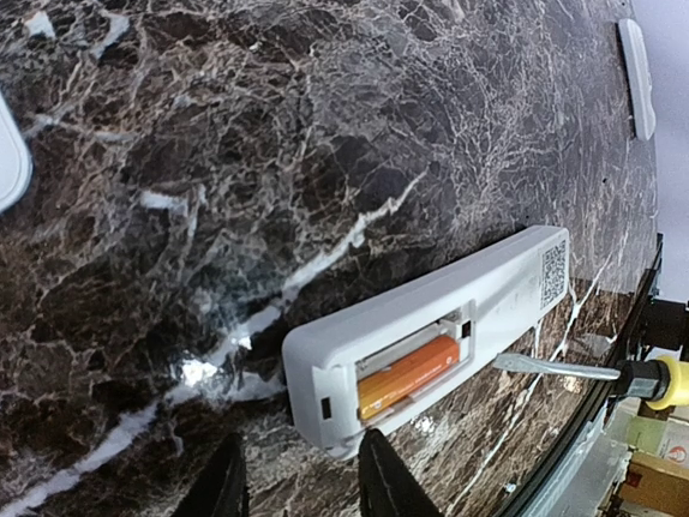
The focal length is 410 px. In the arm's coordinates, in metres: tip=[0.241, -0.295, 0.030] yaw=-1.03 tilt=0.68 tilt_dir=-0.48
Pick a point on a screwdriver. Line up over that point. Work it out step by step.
Screwdriver: pixel (636, 376)
Spot straight below the gripper: (267, 418)
Error right in the picture ~ 0.090 m
Error up in the picture ~ 0.004 m
Picture right, in the arm's axes = (cos(yaw), sin(yaw)) = (cos(-1.03), sin(-1.03)) = (0.515, -0.857)
Picture up, in the arm's axes = (-sin(yaw), cos(yaw)) = (0.857, 0.515)
Move = error right * picture right + error up * picture up = 0.090 * (0.515, -0.857) + 0.004 * (0.857, 0.515) = (0.050, -0.075) m
Goal = tip + move = (0.241, -0.295) + (0.050, -0.075) = (0.291, -0.370) m
Distance to move = sqrt(0.050**2 + (-0.075)**2) = 0.090 m
Lined up to begin with (within 0.02 m)? 0.090 >= 0.02, so no
